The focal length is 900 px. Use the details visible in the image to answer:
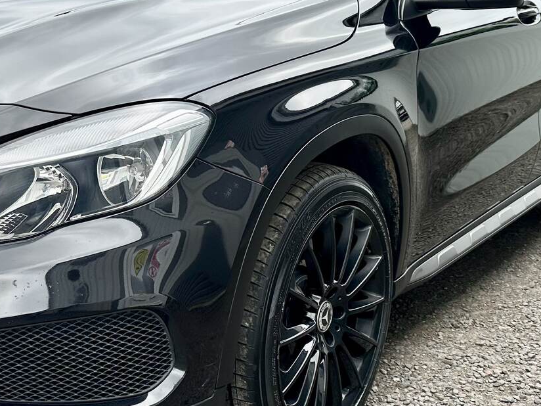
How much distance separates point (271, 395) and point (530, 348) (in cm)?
140

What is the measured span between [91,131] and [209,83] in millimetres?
295

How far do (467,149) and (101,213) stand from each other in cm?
157

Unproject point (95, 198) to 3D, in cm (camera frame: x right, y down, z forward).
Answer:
(-34, -1, 173)

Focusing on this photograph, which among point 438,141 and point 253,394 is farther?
point 438,141

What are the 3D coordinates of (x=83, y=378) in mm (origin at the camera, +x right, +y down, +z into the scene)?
(-371, 347, 1784)

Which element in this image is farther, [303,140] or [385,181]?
[385,181]

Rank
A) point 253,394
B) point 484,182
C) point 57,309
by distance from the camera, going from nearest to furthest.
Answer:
point 57,309, point 253,394, point 484,182

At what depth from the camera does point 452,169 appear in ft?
9.44

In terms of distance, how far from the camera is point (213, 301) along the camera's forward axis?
1.85 meters

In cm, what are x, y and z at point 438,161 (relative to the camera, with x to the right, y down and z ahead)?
(49, -13, 277)

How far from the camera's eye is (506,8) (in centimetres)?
308

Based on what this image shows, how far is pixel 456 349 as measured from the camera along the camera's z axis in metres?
3.12

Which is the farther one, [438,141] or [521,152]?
[521,152]

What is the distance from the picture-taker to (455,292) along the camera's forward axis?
366 centimetres

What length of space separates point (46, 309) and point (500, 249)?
2889 millimetres

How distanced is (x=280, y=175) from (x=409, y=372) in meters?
1.17

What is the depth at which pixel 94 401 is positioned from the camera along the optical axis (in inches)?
70.9

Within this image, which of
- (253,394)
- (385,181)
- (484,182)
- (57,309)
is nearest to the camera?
(57,309)

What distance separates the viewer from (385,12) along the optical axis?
256 centimetres

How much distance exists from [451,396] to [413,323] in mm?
536

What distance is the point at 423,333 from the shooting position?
3.24m

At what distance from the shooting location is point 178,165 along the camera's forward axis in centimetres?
180
